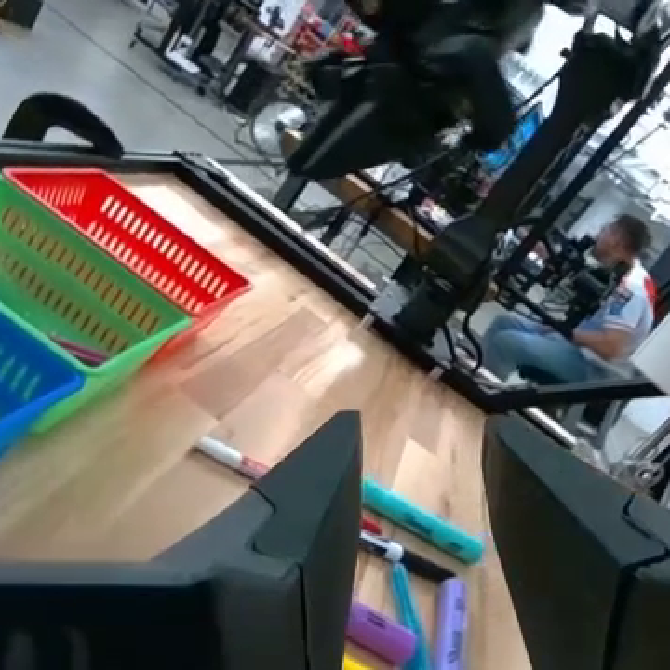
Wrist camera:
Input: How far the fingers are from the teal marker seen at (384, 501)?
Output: 343 mm
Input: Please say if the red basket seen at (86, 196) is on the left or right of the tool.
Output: left
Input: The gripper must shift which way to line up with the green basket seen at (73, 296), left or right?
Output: left
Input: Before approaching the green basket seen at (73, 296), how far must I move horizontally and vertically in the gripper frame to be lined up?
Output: left: 202 mm; down: 47 mm
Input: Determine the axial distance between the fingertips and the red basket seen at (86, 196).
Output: 378 mm
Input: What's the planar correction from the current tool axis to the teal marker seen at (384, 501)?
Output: left: 7 mm; down: 204 mm
